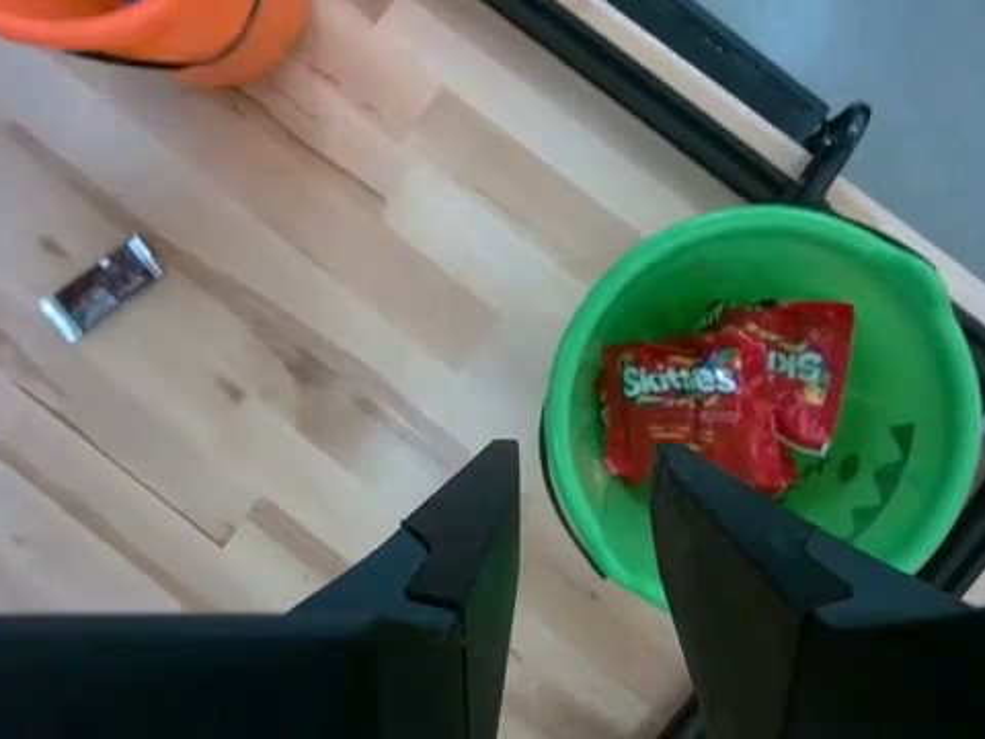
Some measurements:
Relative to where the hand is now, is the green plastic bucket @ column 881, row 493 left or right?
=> right
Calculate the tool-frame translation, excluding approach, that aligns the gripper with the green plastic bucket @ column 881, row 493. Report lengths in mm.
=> right 141, down 101
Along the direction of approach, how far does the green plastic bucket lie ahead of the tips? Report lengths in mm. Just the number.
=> 160
